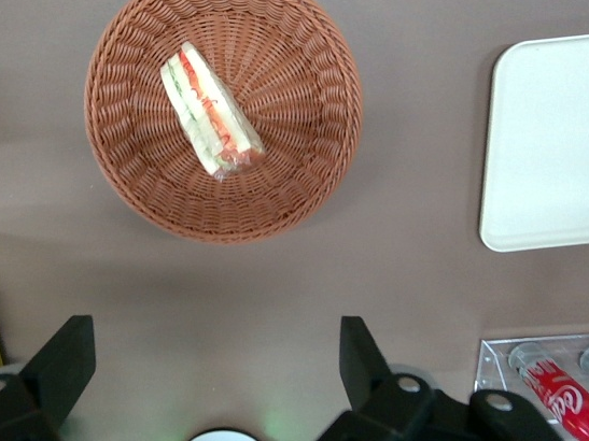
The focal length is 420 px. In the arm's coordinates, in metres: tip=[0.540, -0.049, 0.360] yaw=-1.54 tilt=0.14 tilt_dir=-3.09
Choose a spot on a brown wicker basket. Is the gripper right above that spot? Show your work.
Brown wicker basket: pixel (266, 38)
Spot straight below the gripper: (235, 170)
Error right in the picture ≈ 0.034 m
Error up in the picture ≈ 0.119 m
Picture right, in the arm's axes = (cos(yaw), sin(yaw)) = (cos(-1.54), sin(-1.54)) = (0.031, -1.000)
Picture up, in the arm's axes = (-sin(yaw), cos(yaw)) = (1.000, 0.031)
Move = error right · picture right + error up · picture up = 0.034 · (0.031, -1.000) + 0.119 · (1.000, 0.031) = (0.120, -0.030) m
Target = tip + move = (0.540, -0.049) + (0.120, -0.030) = (0.660, -0.079) m
Distance to move = √(0.120² + (-0.030)²) = 0.124 m
Lined up (within 0.02 m)? 0.124 ≥ 0.02, so no
